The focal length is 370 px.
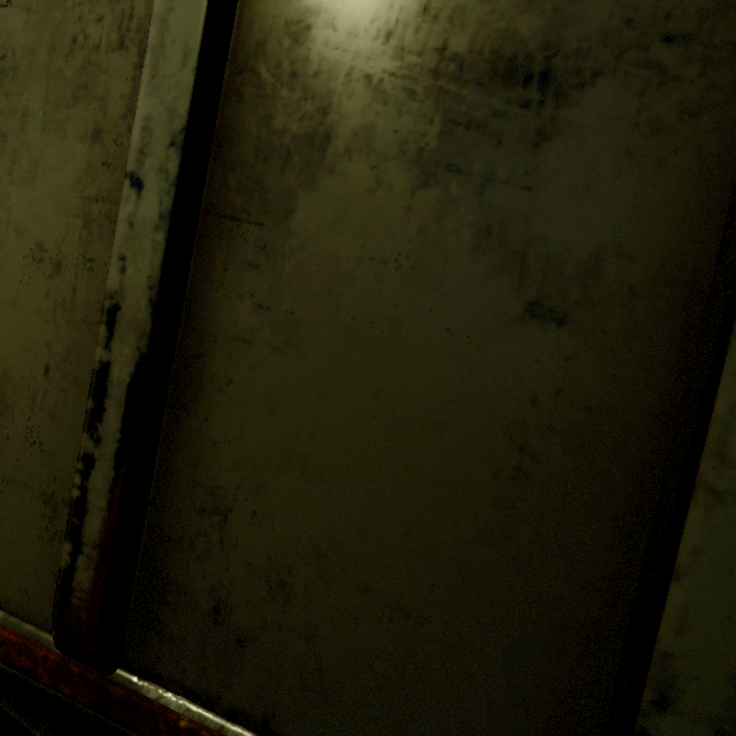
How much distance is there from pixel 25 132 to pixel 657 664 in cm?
178

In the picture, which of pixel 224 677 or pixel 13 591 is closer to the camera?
pixel 224 677

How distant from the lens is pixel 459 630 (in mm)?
715

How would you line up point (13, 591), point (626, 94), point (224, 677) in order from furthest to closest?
point (13, 591), point (224, 677), point (626, 94)

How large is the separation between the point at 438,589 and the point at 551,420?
396 millimetres

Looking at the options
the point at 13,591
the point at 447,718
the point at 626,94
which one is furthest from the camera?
the point at 13,591

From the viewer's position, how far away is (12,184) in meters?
0.98

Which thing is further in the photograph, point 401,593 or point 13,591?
point 13,591

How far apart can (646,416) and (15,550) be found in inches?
59.7

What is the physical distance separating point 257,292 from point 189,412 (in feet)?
1.06

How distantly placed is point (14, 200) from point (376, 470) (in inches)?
46.7

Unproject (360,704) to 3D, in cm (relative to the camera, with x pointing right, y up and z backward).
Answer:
(-2, -69, -76)

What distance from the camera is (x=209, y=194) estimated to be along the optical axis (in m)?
0.84

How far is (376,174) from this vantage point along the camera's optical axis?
754mm

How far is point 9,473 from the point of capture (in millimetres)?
984

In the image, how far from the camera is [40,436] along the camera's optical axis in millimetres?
959

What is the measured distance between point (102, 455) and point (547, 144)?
1110mm

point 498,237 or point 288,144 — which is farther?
point 288,144

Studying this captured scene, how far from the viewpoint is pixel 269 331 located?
0.81 meters

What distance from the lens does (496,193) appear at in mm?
701

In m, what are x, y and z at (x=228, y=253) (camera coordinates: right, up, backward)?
(-0.32, 0.26, -0.83)

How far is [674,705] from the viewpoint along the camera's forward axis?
0.56 meters

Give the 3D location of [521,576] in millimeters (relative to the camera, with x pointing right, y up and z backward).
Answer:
(287, -391, -689)
